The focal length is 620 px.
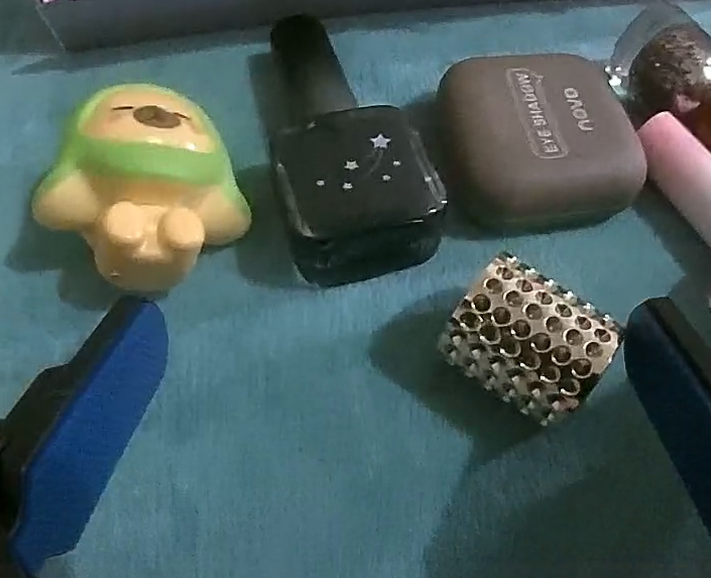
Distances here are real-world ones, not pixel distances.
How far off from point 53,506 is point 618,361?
115 mm

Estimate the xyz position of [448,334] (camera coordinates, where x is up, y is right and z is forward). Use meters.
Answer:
(-0.009, 0.018, 0.120)

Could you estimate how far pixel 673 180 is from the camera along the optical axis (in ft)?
0.465

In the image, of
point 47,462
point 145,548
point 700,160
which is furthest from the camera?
point 700,160

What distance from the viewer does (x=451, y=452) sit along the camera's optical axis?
12.4cm

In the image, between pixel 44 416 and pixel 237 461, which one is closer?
pixel 44 416

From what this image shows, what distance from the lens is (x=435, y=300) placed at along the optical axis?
5.50 inches

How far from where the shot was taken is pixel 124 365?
10.3cm

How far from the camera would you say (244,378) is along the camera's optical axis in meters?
0.131

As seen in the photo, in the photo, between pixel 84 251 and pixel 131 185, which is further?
pixel 84 251

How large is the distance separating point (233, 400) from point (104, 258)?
1.54 inches

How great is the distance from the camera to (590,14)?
0.186 meters

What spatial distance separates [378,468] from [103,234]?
7.0cm

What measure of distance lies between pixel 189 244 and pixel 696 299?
0.118 meters

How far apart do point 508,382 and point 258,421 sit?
50 millimetres

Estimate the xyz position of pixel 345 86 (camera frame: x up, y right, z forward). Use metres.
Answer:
(0.051, -0.003, 0.153)

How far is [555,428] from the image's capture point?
0.126m

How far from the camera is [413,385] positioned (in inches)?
5.15

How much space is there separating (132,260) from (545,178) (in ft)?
0.297

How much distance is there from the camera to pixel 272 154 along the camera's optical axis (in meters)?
0.136

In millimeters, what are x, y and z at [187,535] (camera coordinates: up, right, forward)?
(-51, -33, 115)

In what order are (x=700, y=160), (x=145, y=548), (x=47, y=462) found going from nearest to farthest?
(x=47, y=462) → (x=145, y=548) → (x=700, y=160)

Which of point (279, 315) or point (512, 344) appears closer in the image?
point (512, 344)
